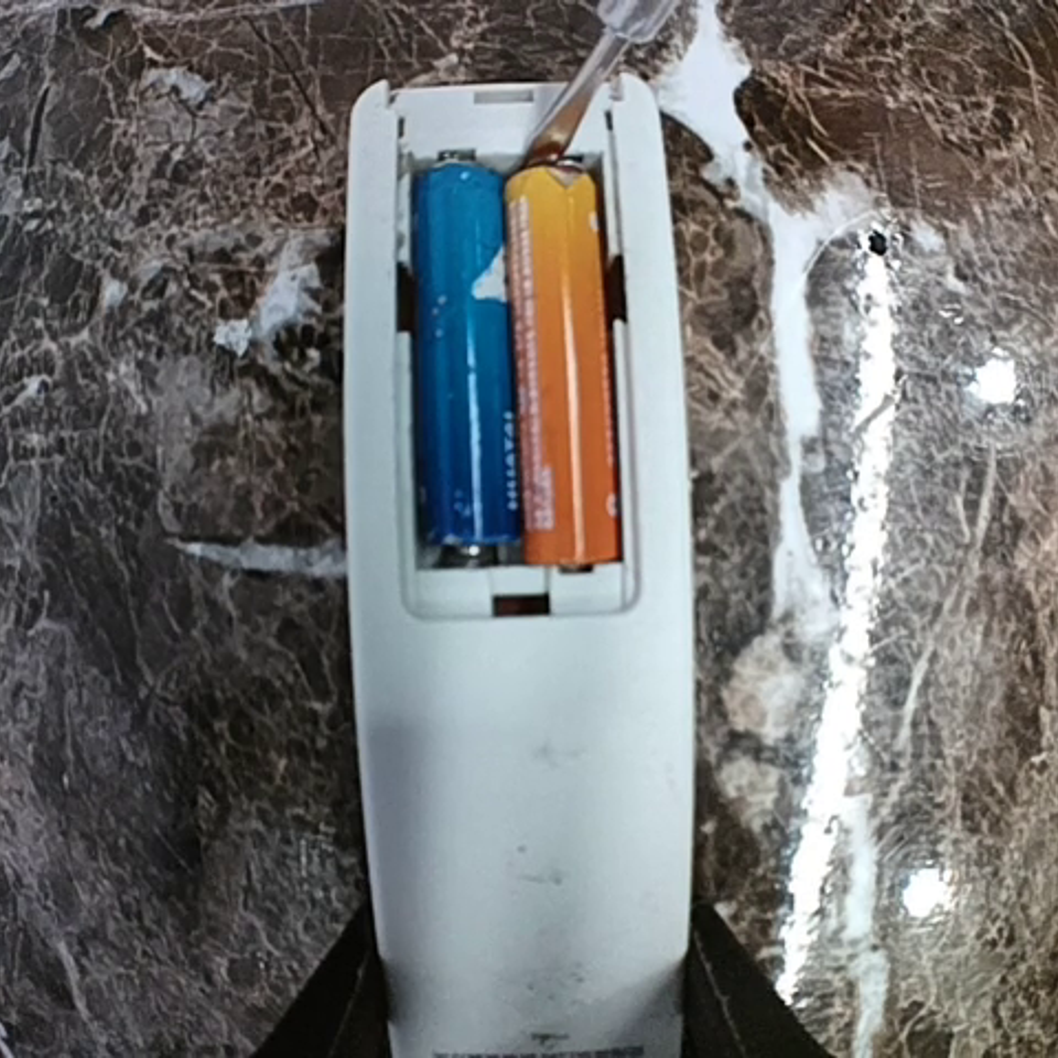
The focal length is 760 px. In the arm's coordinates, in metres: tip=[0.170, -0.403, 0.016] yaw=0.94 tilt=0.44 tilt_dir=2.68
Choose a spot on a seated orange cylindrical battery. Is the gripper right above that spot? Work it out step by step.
Seated orange cylindrical battery: pixel (554, 225)
Going straight down, the gripper lands at: (537, 932)
Error right in the image ~ 0.005 m
Error up in the image ~ 0.085 m
Image right, in the arm's axes = (cos(yaw), sin(yaw)) = (cos(0.94), sin(0.94)) = (0.590, 0.808)
Image up, in the arm's axes = (-sin(yaw), cos(yaw)) = (-0.808, 0.590)
Move = error right * image right + error up * image up = 0.005 * (0.590, 0.808) + 0.085 * (-0.808, 0.590) = (-0.066, 0.054) m
Target = tip + move = (0.170, -0.403) + (-0.066, 0.054) = (0.104, -0.349) m
Length of the move = sqrt((-0.066)**2 + 0.054**2) = 0.085 m
Lined up (within 0.02 m)? 0.085 >= 0.02, so no
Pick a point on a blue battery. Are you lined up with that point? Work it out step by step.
Blue battery: pixel (466, 406)
Going straight down, the gripper lands at: (537, 932)
Error right in the image ~ -0.005 m
Error up in the image ~ 0.066 m
Image right, in the arm's axes = (cos(yaw), sin(yaw)) = (cos(0.94), sin(0.94)) = (0.590, 0.808)
Image up, in the arm's axes = (-sin(yaw), cos(yaw)) = (-0.808, 0.590)
Move = error right * image right + error up * image up = -0.005 * (0.590, 0.808) + 0.066 * (-0.808, 0.590) = (-0.056, 0.035) m
Target = tip + move = (0.170, -0.403) + (-0.056, 0.035) = (0.114, -0.368) m
Length of the move = sqrt((-0.056)**2 + 0.035**2) = 0.066 m
Lined up (within 0.02 m)? 0.066 >= 0.02, so no
